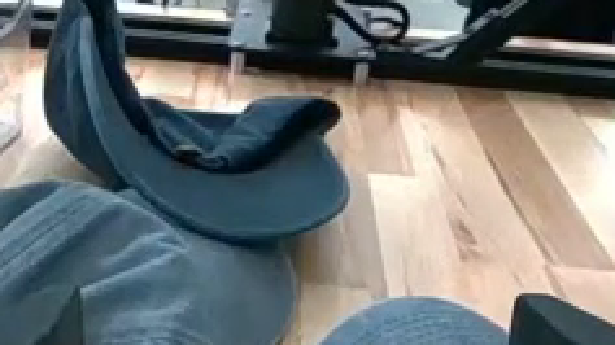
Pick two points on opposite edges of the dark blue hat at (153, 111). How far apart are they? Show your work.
Physical size ≈ 18.6 cm
Endpoints: (50, 59), (341, 207)
Size in the image = √((341 - 50)² + (207 - 59)²) = 326 px
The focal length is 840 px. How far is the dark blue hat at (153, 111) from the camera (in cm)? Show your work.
Depth = focal length · physical size / size in the image = 840 · 18.6 / 326 = 47.9 cm
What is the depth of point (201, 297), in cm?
35.8
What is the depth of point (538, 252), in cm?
49.3
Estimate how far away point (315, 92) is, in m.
0.72
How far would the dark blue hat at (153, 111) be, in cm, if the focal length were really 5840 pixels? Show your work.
Depth = focal length · physical size / size in the image = 5840 · 18.6 / 326 = 333.2 cm
